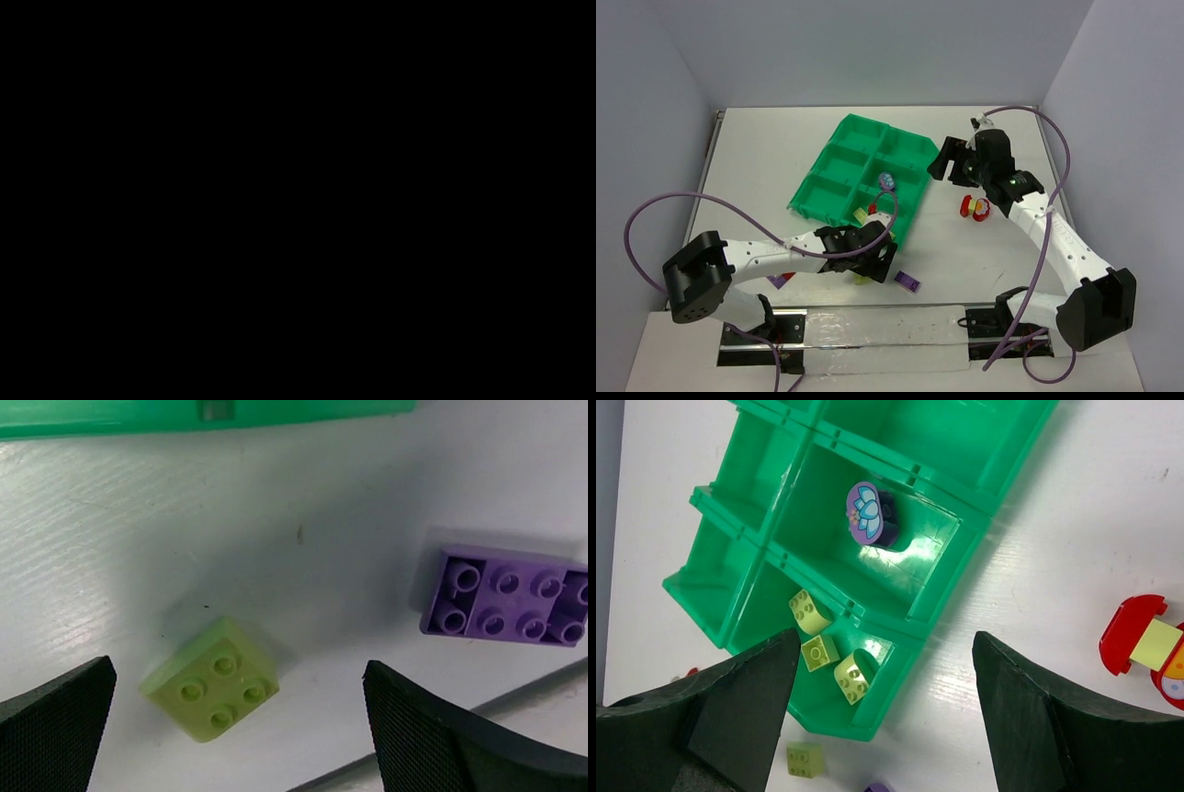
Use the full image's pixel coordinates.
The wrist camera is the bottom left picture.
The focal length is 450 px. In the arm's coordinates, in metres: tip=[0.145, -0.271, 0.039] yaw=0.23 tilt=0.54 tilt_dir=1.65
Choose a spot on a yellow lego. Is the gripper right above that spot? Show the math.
Yellow lego: at (214, 694)
Where the gripper would land: (235, 646)
Error right in the picture ≈ -0.008 m
Error up in the picture ≈ -0.019 m
Picture right, in the arm's axes = (cos(yaw), sin(yaw)) = (cos(0.23), sin(0.23)) = (0.974, 0.228)
Picture up, in the arm's axes = (-sin(yaw), cos(yaw)) = (-0.228, 0.974)
Move = error right × picture right + error up × picture up = -0.008 × (0.974, 0.228) + (-0.019) × (-0.228, 0.974) = (-0.003, -0.020) m
New position = tip + move = (0.145, -0.271) + (-0.003, -0.020) = (0.142, -0.291) m
Distance to move = √((-0.003)² + (-0.020)²) = 0.02022 m
Lined up (within 0.02 m)? 0.02022 ≥ 0.02, so no
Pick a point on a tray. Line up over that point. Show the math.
Tray: at (118, 402)
Where the gripper would land: (235, 646)
Error right in the picture ≈ -0.021 m
Error up in the picture ≈ 0.075 m
Picture right, in the arm's axes = (cos(yaw), sin(yaw)) = (cos(0.23), sin(0.23)) = (0.974, 0.228)
Picture up, in the arm's axes = (-sin(yaw), cos(yaw)) = (-0.228, 0.974)
Move = error right × picture right + error up × picture up = -0.021 × (0.974, 0.228) + 0.075 × (-0.228, 0.974) = (-0.038, 0.068) m
New position = tip + move = (0.145, -0.271) + (-0.038, 0.068) = (0.107, -0.203) m
Distance to move = √((-0.038)² + 0.068²) = 0.078 m
Lined up to begin with (within 0.02 m)? 0.078 ≥ 0.02, so no
